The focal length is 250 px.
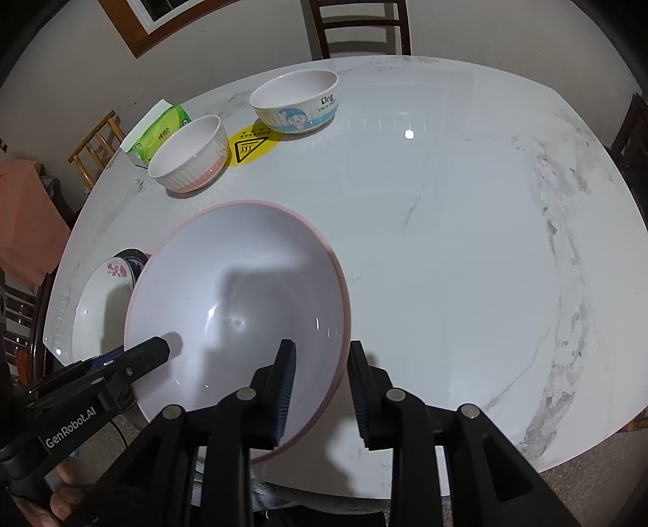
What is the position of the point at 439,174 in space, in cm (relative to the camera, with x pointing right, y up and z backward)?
(12.2, 10.8, -21.6)

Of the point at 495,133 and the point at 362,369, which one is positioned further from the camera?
the point at 495,133

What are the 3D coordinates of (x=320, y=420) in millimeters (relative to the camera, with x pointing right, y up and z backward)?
(1, -101, -159)

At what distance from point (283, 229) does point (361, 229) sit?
0.290ft

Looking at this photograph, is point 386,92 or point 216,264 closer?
point 216,264

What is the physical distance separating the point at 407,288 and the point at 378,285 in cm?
2.3

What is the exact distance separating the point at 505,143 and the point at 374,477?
384 millimetres

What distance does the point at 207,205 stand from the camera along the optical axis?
0.268m

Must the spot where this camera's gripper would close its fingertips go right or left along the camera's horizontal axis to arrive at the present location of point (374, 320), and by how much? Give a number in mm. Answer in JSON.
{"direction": "right", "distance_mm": 40}

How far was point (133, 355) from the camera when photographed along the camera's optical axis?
0.110 metres

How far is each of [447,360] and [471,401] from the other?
38mm

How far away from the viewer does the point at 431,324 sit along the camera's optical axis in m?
0.169

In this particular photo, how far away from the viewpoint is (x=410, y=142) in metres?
0.240

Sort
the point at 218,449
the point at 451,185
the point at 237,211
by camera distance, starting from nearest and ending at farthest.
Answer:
the point at 218,449 < the point at 237,211 < the point at 451,185

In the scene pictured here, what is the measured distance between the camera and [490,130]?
22.8 centimetres

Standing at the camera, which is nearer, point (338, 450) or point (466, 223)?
point (338, 450)

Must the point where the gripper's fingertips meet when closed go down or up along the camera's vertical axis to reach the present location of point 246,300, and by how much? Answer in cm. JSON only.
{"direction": "up", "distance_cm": 2.1}

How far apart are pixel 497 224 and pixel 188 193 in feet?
1.204

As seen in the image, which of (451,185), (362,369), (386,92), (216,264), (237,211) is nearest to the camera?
(362,369)

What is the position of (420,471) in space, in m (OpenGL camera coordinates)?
(0.025, -0.046, -0.043)

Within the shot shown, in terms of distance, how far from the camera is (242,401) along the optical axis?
0.238 ft

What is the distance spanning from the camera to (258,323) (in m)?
0.182

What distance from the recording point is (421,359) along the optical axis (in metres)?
0.161

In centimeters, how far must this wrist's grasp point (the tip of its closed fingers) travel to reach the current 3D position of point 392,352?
6.6

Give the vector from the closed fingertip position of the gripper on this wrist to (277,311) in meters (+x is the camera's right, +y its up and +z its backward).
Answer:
(-0.032, 0.014, -0.049)

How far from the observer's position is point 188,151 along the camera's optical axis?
0.287 meters

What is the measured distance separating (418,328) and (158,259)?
19.0 centimetres
